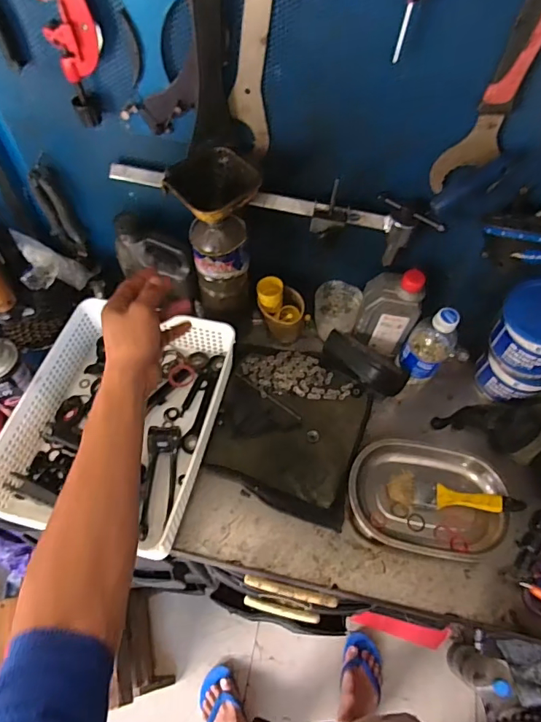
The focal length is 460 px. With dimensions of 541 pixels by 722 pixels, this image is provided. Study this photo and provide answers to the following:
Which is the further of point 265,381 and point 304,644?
point 304,644

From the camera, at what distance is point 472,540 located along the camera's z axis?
635 mm

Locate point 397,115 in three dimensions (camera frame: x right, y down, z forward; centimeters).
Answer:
(13.5, -26.0, 49.7)

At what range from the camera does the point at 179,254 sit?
0.652 metres

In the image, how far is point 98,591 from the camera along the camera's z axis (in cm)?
36.9

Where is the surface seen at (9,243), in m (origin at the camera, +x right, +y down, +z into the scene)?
(-0.273, -0.122, 0.481)

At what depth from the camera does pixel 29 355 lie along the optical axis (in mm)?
657

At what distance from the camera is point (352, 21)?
43.4 centimetres

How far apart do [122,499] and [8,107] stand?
52.4 centimetres

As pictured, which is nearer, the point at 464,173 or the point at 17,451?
the point at 464,173

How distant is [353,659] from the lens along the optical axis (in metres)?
1.227

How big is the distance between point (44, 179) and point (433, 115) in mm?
509

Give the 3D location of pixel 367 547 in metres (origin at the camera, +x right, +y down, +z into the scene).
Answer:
(0.129, 0.249, 0.620)

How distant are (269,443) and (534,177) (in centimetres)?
46.9

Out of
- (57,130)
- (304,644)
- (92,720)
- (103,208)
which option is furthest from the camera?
(304,644)

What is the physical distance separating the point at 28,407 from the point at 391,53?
586mm

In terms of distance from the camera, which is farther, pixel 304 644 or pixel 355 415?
pixel 304 644

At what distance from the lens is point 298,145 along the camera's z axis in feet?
1.810

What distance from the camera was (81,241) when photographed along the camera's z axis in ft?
2.424

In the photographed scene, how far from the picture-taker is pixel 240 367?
0.742 metres

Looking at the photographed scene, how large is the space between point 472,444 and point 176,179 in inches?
22.22

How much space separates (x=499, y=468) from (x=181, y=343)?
517 mm

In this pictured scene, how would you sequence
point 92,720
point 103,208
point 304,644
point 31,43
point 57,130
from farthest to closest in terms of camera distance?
point 304,644 → point 103,208 → point 57,130 → point 31,43 → point 92,720
